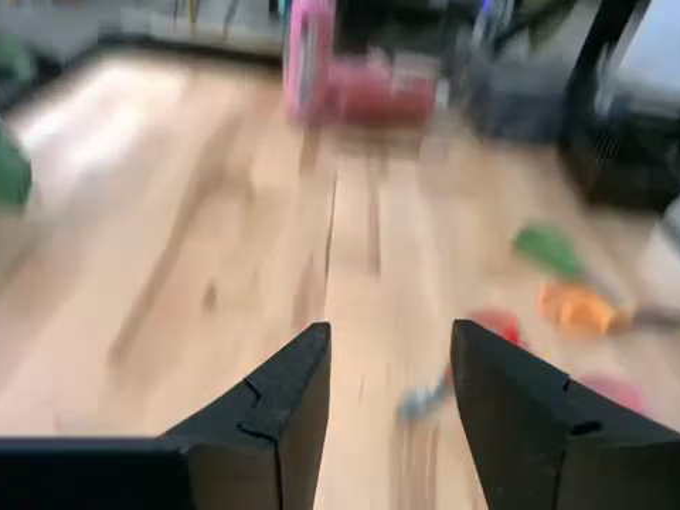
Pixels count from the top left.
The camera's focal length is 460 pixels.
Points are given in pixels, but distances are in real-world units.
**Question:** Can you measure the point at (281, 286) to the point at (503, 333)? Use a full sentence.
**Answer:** The direct distance between the point at (281, 286) and the point at (503, 333) works out to 169 mm.

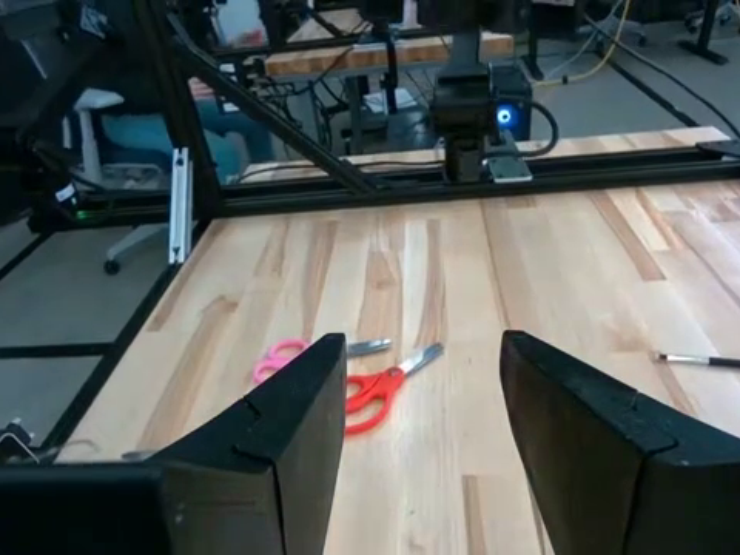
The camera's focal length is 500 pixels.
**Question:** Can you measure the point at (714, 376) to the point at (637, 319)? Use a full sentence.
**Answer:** The direct distance between the point at (714, 376) and the point at (637, 319) works out to 79 mm.

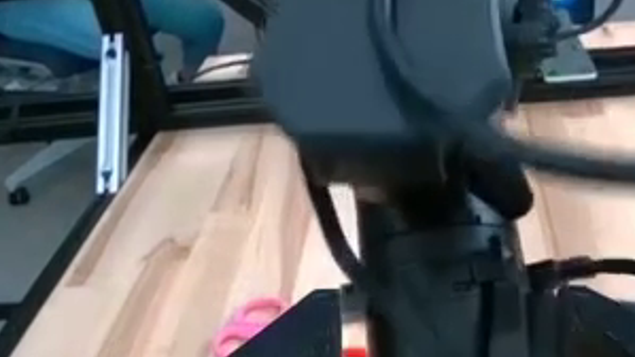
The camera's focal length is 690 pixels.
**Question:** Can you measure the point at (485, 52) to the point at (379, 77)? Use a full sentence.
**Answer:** The direct distance between the point at (485, 52) and the point at (379, 77) works out to 26 mm.

